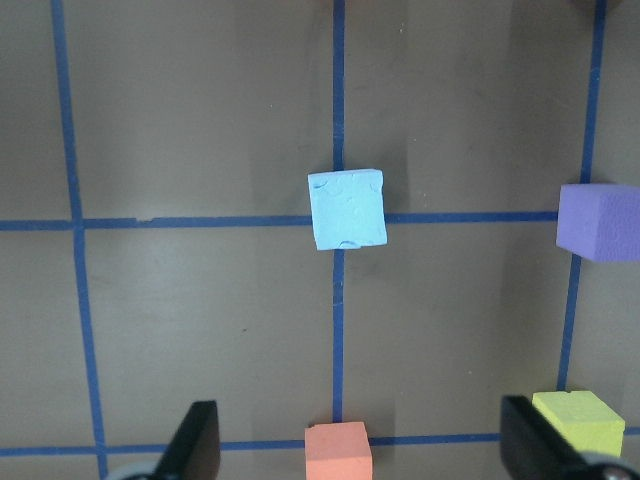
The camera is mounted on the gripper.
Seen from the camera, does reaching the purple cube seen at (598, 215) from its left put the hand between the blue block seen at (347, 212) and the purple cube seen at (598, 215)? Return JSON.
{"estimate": "yes"}
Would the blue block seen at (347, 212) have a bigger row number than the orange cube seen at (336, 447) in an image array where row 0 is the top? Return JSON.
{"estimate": "no"}
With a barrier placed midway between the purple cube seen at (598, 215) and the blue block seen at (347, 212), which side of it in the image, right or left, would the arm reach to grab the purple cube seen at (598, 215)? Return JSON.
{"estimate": "right"}
